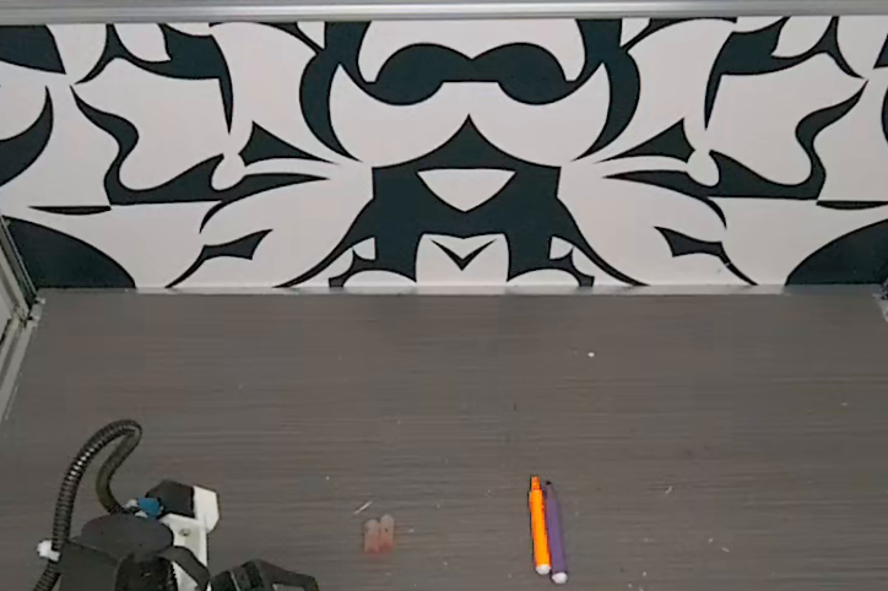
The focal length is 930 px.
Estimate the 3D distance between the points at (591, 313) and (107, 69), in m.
0.680
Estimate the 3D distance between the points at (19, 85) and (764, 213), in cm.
91.0
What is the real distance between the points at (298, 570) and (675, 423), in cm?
48.4
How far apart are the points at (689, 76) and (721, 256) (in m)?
0.279
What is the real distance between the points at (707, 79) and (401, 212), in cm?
39.0
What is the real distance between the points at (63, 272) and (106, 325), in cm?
9.4
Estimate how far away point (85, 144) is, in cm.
110.1
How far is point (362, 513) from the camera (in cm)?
101.8
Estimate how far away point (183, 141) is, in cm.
110.3
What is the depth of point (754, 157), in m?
1.129
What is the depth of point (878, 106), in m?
1.071
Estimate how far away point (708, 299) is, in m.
1.247
